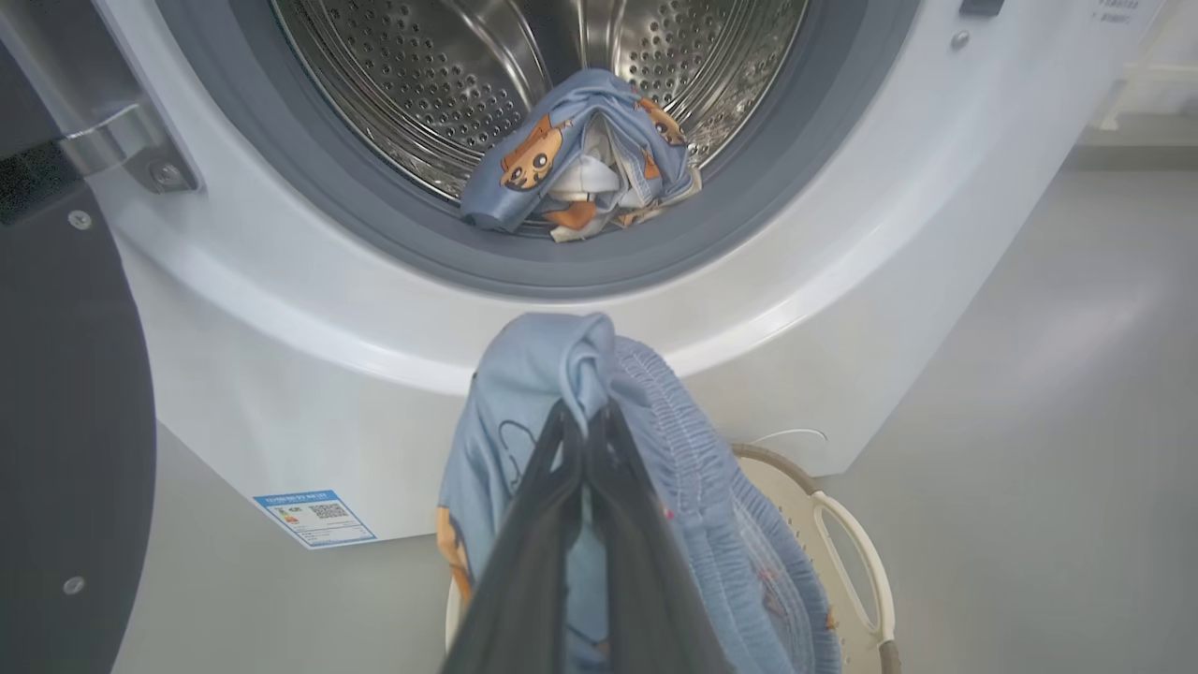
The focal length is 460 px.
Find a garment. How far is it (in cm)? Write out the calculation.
Pixel: (588, 169)
Opposite edges: (470, 221), (669, 115)
Apparent size = √((669 - 470)² + (221 - 115)²) = 225 px
True size ≈ 14.7 cm
Distance = focal length · true size / apparent size = 460 · 14.7 / 225 = 30.1 cm
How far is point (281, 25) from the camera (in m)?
0.23
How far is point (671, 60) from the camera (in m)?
0.54
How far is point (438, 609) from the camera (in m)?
0.46
